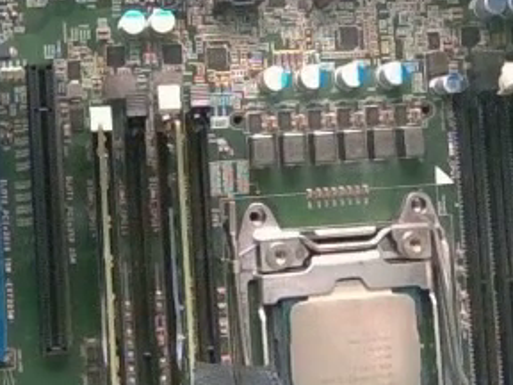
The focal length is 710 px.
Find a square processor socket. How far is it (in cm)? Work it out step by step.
Pixel: (357, 346)
Edge pixels: (290, 359), (420, 355)
Apparent size = √((420 − 290)² + (359 − 355)²) = 130 px
True size ≈ 4.3 cm
Depth = focal length × true size / apparent size = 710 × 4.3 / 130 = 23.5 cm
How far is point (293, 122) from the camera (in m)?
0.237
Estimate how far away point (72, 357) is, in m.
0.226
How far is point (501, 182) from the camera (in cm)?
24.3
